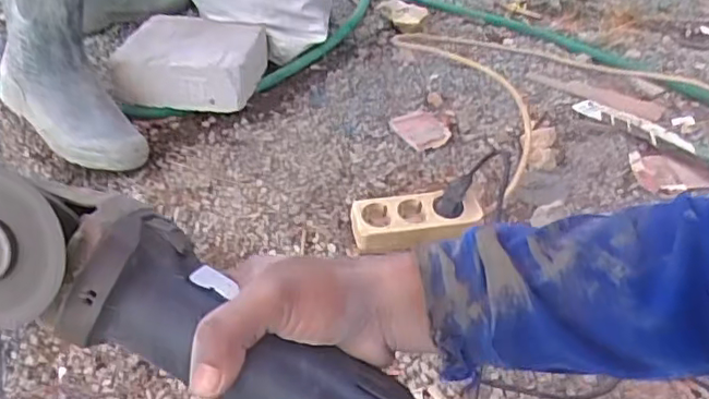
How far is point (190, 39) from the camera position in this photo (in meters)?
0.954

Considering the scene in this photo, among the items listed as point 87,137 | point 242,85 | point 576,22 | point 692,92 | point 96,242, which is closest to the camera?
point 96,242

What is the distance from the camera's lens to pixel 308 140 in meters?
0.950

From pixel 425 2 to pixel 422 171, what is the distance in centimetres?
53.1

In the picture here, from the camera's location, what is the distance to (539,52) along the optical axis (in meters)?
1.223

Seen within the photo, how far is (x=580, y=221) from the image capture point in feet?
1.142

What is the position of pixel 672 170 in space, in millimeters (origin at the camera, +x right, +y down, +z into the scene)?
(450, -40, 937)

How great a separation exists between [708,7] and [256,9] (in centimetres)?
105.7

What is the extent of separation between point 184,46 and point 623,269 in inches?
29.94

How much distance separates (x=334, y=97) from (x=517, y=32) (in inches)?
18.22

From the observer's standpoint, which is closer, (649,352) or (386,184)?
(649,352)

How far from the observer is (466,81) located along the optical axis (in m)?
1.123

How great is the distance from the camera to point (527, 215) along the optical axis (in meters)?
0.881

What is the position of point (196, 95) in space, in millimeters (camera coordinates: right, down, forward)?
(-224, -147, 925)

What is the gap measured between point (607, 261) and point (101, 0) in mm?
988

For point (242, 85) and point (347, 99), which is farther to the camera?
point (347, 99)

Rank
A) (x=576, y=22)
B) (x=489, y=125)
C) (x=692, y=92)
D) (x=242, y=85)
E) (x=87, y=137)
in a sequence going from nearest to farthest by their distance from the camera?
(x=87, y=137) → (x=242, y=85) → (x=489, y=125) → (x=692, y=92) → (x=576, y=22)

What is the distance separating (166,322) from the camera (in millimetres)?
316

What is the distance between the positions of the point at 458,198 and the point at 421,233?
0.061 meters

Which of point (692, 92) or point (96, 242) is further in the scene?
point (692, 92)

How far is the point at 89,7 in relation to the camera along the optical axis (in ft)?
3.520

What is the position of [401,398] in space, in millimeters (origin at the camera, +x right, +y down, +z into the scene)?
(24, 102, 329)

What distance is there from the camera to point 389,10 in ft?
4.134
